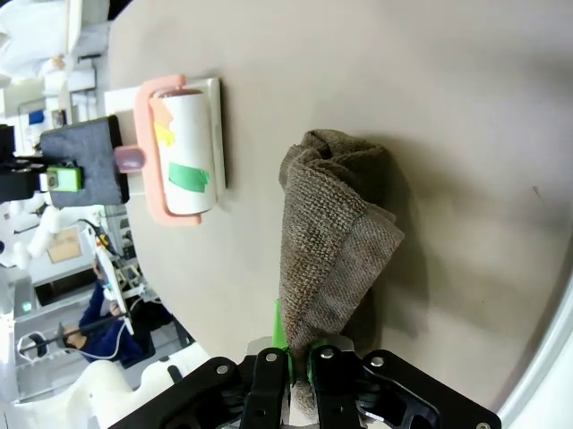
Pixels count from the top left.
(1) Length of the straight line joining point (79, 351) and point (469, 213)?
A. 577.7 cm
B. 287.3 cm
Solution: B
(2) What's the distance to point (387, 234) from the camera position?
A. 3.4 cm
B. 6.2 cm
C. 19.8 cm
D. 11.1 cm
Solution: D
(3) Is point (179, 88) more than 10 cm from where the picture was taken?
A. No
B. Yes
Solution: B
(4) What's the range from the camera to point (222, 256)?
A. 14.9 cm
B. 36.1 cm
C. 23.1 cm
D. 9.5 cm
Solution: B
(5) Depth to point (273, 192), please.
A. 52.0 cm
B. 25.7 cm
C. 105.3 cm
D. 213.0 cm
Solution: B
(6) Find which of point (255, 37) and point (469, 213) lies farther from the camera.
A. point (255, 37)
B. point (469, 213)
Solution: A
(7) the depth at point (79, 351)?
A. 433.4 cm
B. 213.4 cm
Solution: B
